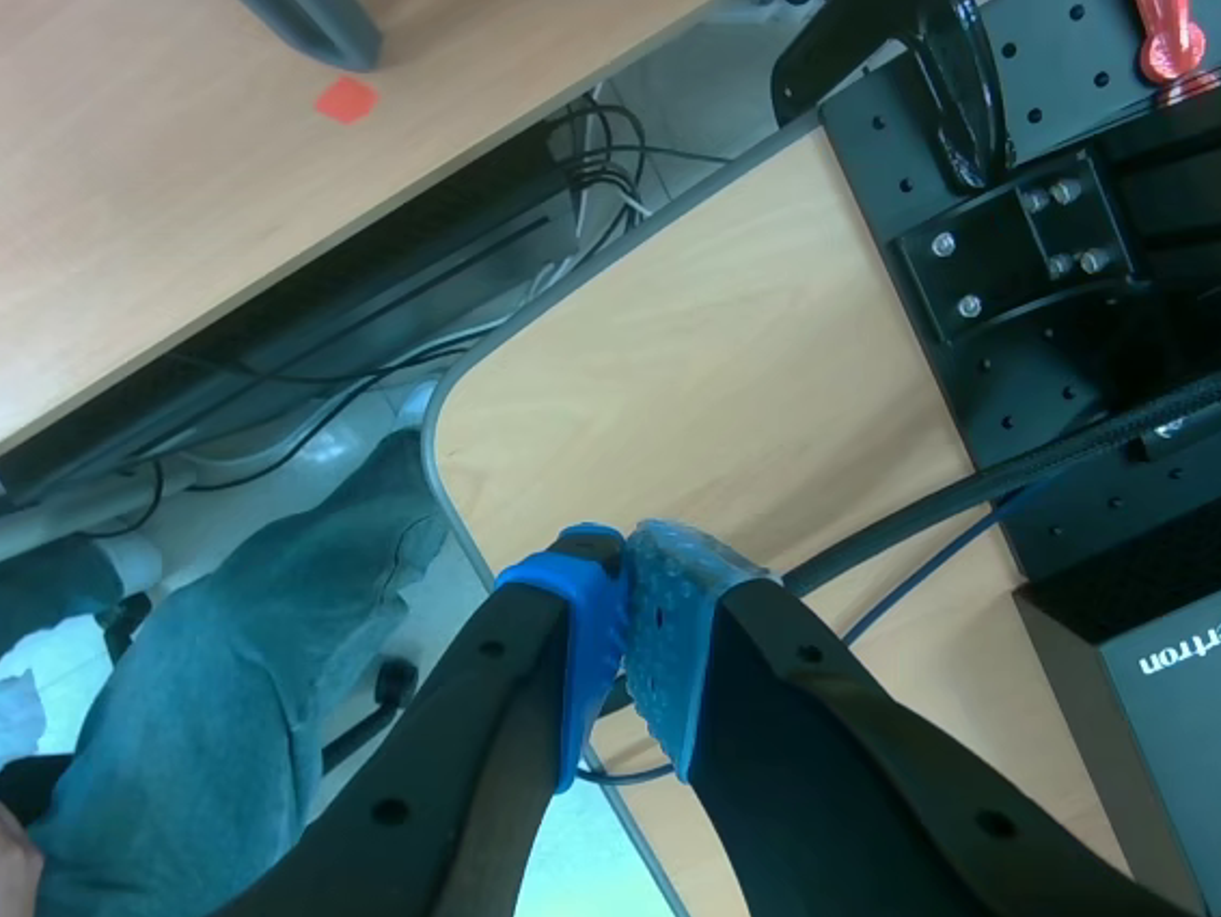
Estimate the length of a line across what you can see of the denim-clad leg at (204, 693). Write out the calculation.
Actual size ≈ 19.2 cm
Edge pixels: (126, 654), (320, 753)
Size in the image = sqrt((320 - 126)^2 + (753 - 654)^2) = 218 px
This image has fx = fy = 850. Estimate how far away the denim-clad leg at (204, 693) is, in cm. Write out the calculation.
Depth = focal length * actual size / size in the image = 850 * 19.2 / 218 = 74.9 cm
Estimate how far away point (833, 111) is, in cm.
37.7
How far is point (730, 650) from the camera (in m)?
0.100
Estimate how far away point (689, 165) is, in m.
1.058
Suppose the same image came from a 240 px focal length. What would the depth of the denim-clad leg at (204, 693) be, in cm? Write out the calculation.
Depth = focal length * actual size / size in the image = 240 * 19.2 / 218 = 21.1 cm
